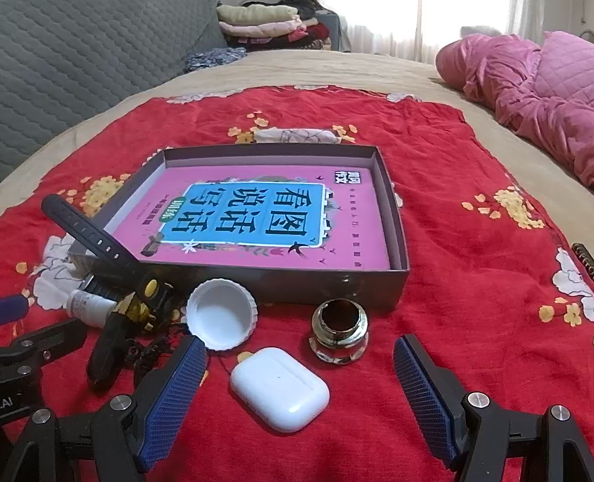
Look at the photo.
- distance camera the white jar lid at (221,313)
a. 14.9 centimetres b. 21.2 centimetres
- b. 21.2 centimetres
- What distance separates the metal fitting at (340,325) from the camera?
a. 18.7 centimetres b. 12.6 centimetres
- a. 18.7 centimetres
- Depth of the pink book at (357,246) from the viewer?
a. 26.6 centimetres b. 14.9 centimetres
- a. 26.6 centimetres
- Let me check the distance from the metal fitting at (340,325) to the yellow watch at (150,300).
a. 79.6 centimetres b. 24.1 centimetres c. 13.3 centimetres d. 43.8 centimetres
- c. 13.3 centimetres
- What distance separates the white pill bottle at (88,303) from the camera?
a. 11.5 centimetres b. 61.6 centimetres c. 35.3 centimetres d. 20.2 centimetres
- d. 20.2 centimetres
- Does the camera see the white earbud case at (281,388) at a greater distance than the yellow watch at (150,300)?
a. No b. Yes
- a. No
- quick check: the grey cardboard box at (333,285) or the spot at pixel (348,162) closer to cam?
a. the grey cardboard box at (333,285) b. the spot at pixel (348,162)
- a. the grey cardboard box at (333,285)
